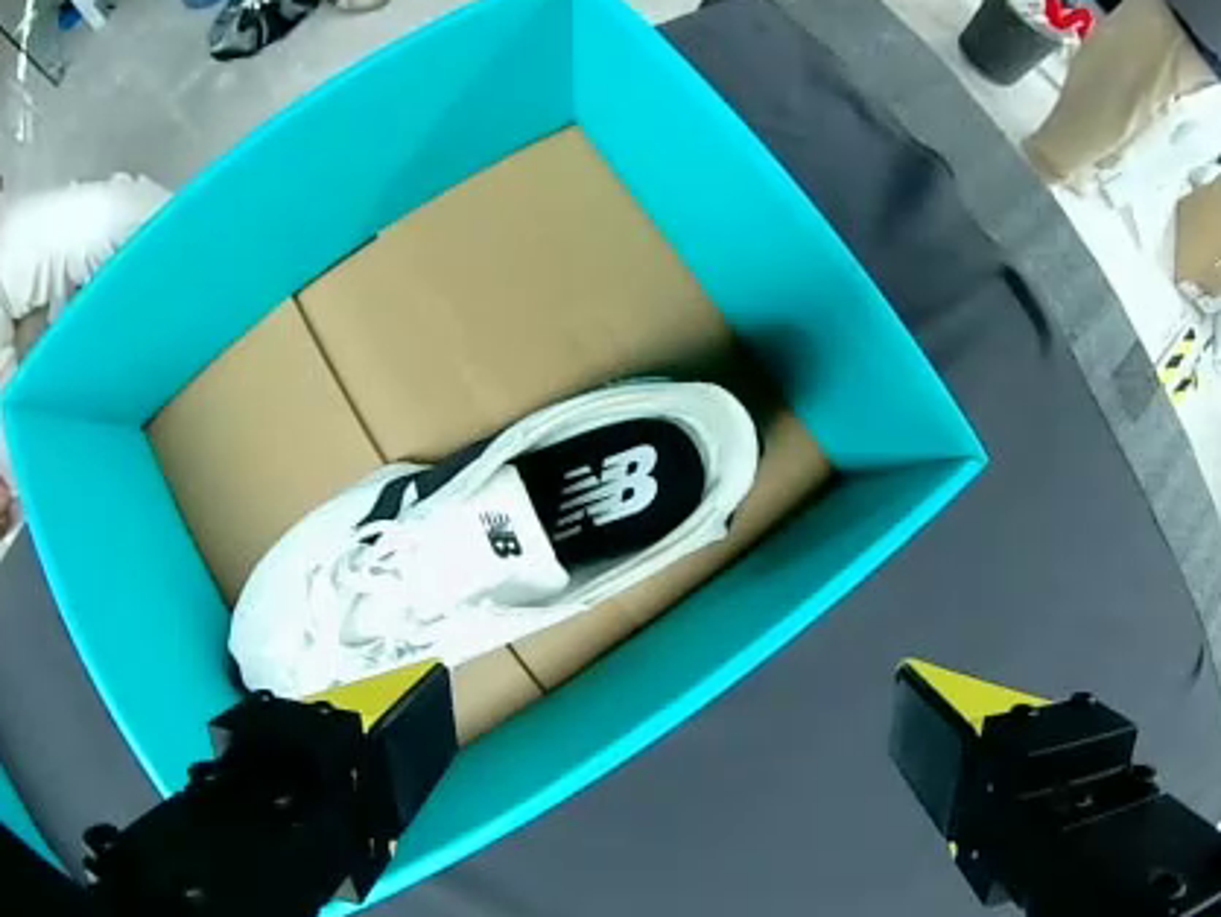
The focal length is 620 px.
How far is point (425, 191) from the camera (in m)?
0.323
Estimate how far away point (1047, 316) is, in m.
0.399
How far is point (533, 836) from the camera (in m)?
0.311
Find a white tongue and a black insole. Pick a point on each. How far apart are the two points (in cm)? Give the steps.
White tongue: pixel (492, 547), depth ≈ 23.1 cm
Black insole: pixel (620, 486), depth ≈ 29.1 cm
Gap in the image plane ≈ 5.0 cm
Depth gap = 29.1 - 23.1 = 6.0 cm
Straight-line distance = √(gap in the image plane² + depth gap²) = √(5.0² + 6.0²) = 7.8 cm
